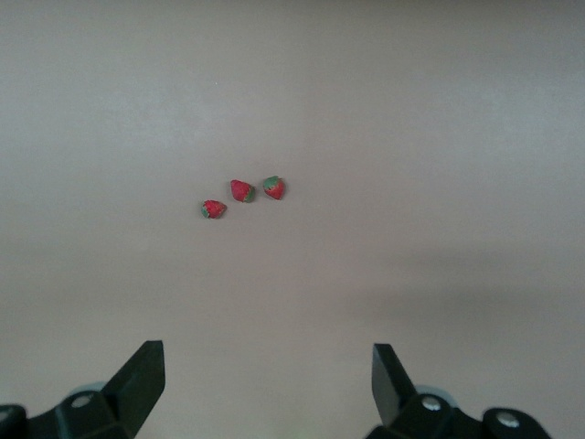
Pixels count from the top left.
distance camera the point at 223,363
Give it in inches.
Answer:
~25.3 in.
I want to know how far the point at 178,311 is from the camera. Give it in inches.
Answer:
~24.8 in.
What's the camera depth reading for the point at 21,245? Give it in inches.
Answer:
~24.6 in.
